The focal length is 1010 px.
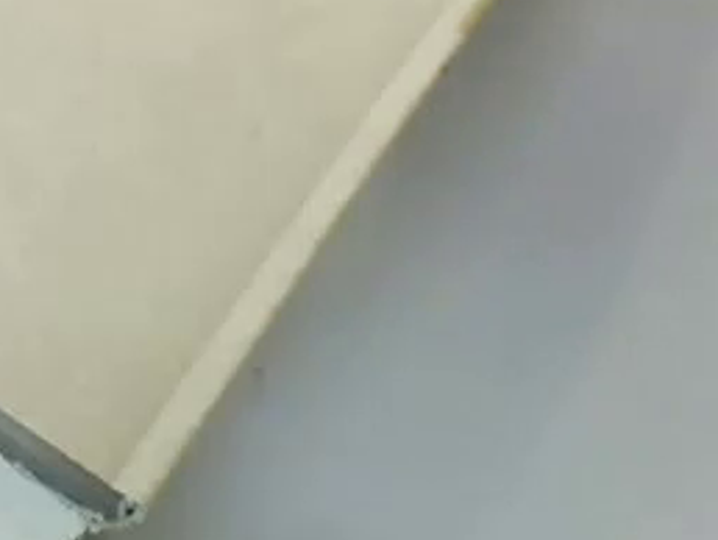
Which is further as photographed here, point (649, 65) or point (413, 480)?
point (649, 65)

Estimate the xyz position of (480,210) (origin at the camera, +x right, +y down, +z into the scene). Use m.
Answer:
(0.033, -0.017, 0.277)

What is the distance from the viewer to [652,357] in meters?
0.278

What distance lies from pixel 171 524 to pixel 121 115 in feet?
0.420

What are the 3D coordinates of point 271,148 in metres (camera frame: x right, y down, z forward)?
(-0.013, -0.018, 0.148)

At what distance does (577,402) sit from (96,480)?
166mm

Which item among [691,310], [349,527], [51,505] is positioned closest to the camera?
[51,505]

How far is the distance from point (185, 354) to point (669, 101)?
0.699ft

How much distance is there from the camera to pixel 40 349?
0.131 meters

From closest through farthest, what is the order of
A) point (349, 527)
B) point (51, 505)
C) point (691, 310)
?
point (51, 505) < point (349, 527) < point (691, 310)

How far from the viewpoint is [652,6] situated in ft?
1.022

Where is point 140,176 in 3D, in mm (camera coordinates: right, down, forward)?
(-30, -13, 139)

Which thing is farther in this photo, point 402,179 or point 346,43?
point 402,179

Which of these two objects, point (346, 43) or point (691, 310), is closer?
point (346, 43)

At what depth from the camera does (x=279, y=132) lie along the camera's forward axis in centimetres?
14.9

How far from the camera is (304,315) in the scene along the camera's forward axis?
25.7cm

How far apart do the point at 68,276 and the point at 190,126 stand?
0.092 feet

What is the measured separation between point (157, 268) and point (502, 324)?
14.7 cm

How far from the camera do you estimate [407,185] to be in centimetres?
27.3

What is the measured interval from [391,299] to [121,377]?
0.443 ft

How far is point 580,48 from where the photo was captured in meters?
0.300

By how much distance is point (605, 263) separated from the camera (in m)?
0.282

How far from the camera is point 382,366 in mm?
258
